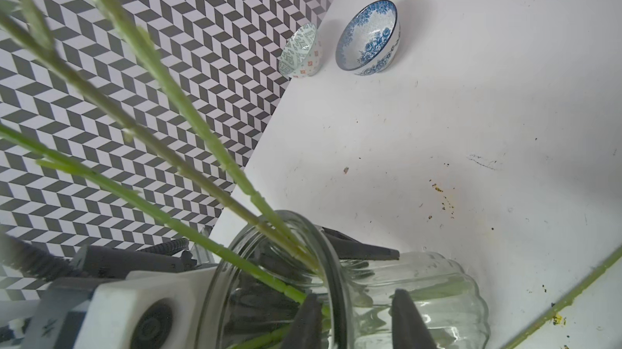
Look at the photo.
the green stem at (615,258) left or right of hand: Right.
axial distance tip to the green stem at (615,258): 8 cm.
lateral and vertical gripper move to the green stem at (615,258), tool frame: Right by 21 cm and down by 7 cm.
